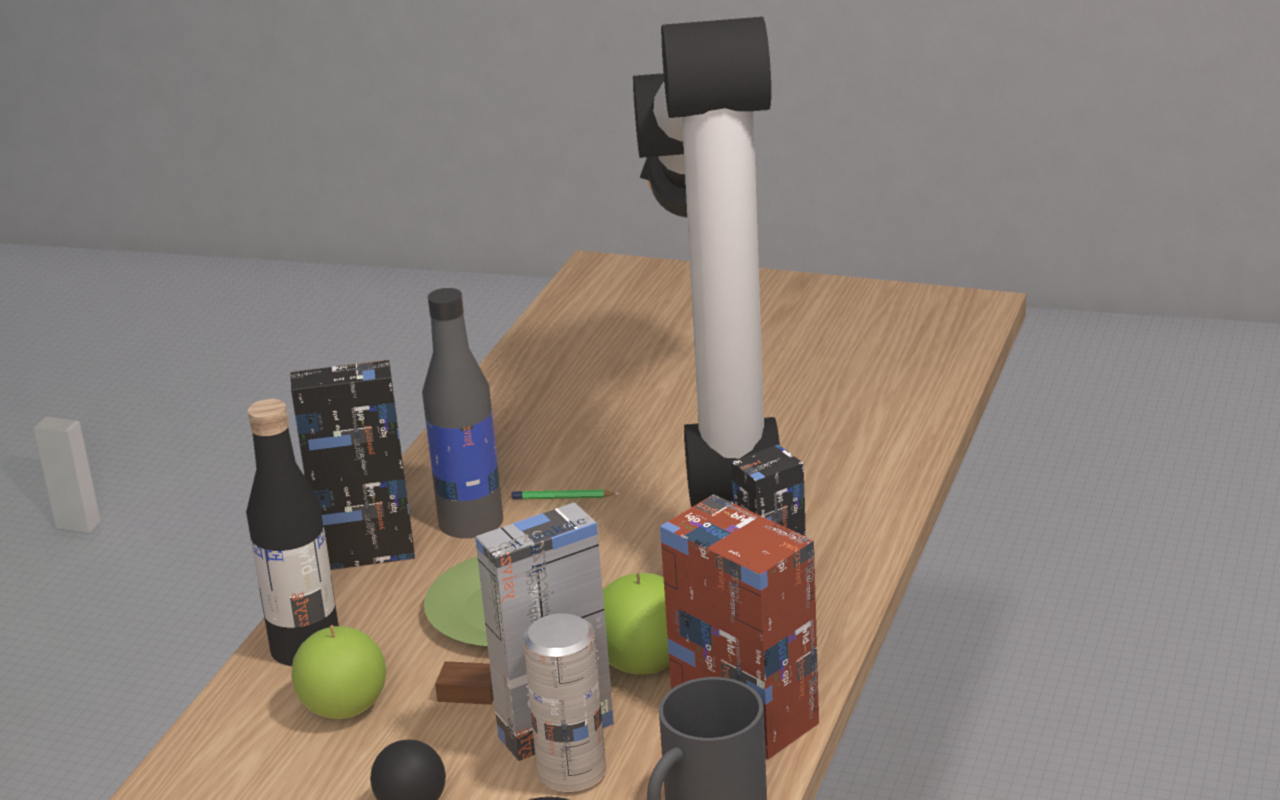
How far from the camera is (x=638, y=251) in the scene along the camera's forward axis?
447.4cm

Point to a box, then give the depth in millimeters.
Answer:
[354, 461], 1947 millimeters

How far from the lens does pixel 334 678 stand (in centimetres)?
176.1

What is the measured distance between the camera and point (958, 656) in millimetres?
3335

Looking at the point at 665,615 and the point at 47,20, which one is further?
the point at 47,20

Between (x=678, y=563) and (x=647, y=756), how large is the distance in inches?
6.15

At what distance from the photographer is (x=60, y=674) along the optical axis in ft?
11.281

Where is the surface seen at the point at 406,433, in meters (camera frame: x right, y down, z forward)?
(-0.420, 0.060, 4.030)

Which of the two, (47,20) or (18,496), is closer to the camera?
(18,496)

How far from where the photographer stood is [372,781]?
167.3 cm

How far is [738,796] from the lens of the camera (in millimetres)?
1640

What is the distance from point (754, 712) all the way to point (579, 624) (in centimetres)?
14.6

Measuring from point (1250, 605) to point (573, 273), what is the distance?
1424 millimetres

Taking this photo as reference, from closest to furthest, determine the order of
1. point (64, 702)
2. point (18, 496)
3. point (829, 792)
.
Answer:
point (829, 792)
point (64, 702)
point (18, 496)

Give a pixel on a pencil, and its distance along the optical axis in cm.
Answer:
[562, 494], 207.4 cm

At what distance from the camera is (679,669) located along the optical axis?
1.760m

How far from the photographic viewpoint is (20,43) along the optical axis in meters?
4.617

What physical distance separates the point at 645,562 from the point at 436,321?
281mm

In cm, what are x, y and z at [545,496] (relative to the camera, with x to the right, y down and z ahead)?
(-8.8, 8.9, 207.5)
